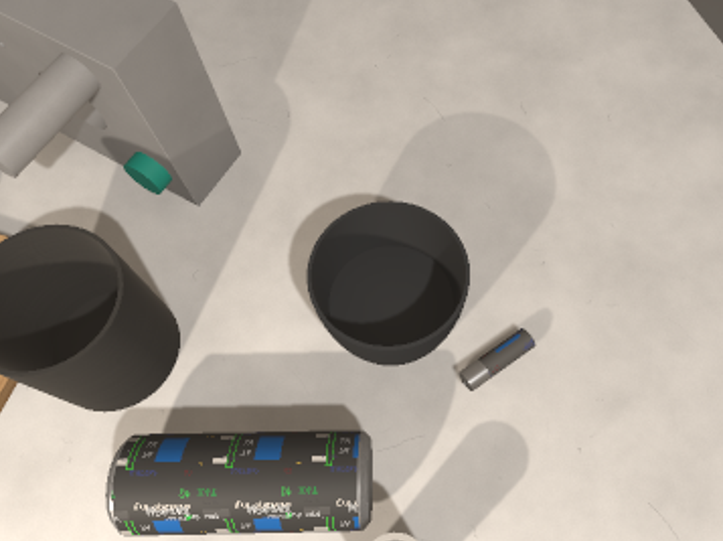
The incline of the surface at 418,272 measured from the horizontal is 0 deg.
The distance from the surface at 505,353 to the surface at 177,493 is 19.9 cm.
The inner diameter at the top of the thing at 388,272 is 8.9 cm.
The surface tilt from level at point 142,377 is 89 deg.
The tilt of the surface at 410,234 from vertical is 8 deg.
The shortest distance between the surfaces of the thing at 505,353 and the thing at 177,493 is 6.7 cm.
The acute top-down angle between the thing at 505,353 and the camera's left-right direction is 33 deg.
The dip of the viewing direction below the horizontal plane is 65 deg.
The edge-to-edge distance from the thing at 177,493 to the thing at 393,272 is 4.1 cm.
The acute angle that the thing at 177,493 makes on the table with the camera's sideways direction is 1 deg.
